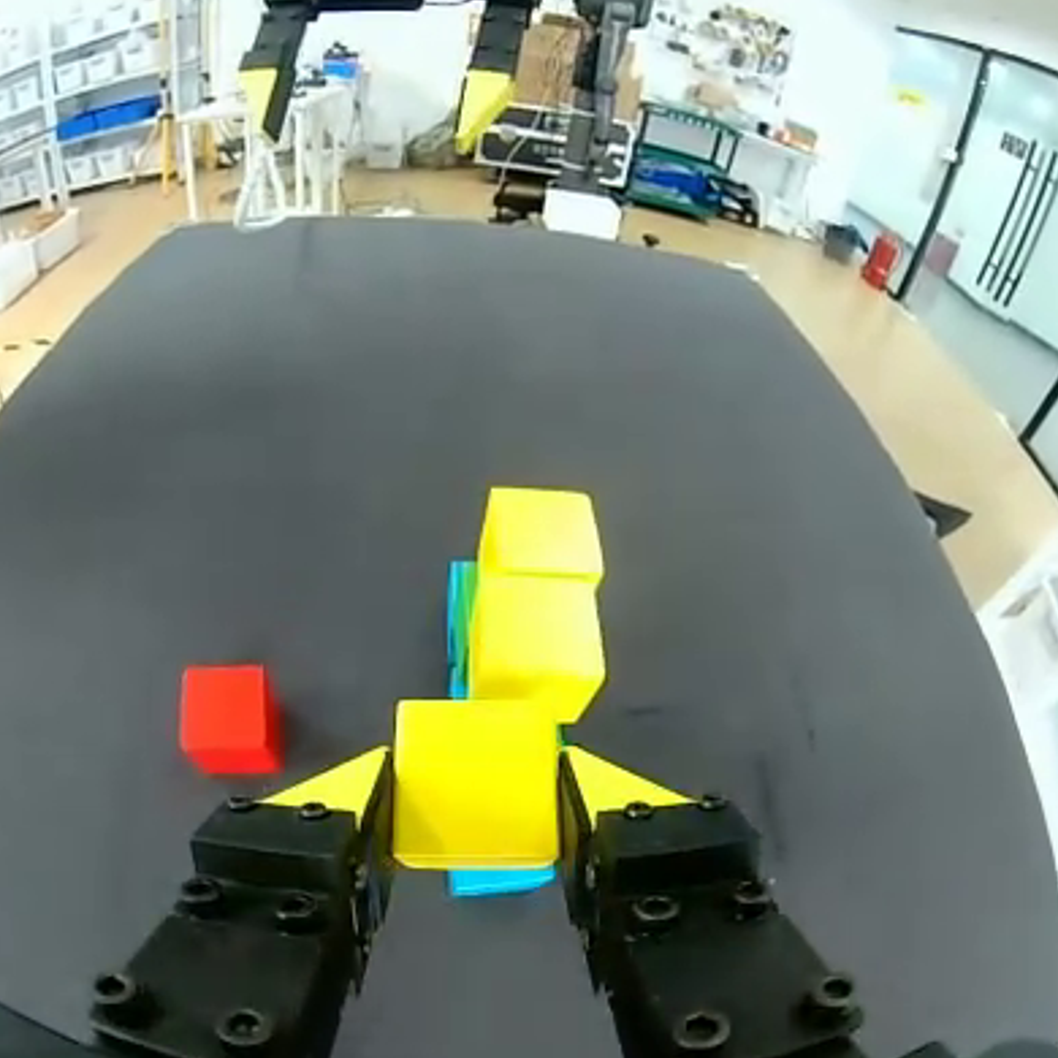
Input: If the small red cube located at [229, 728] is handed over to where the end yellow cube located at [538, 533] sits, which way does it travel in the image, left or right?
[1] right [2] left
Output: 1
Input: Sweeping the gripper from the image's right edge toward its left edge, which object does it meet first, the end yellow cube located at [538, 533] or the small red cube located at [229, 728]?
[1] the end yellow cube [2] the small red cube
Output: 1
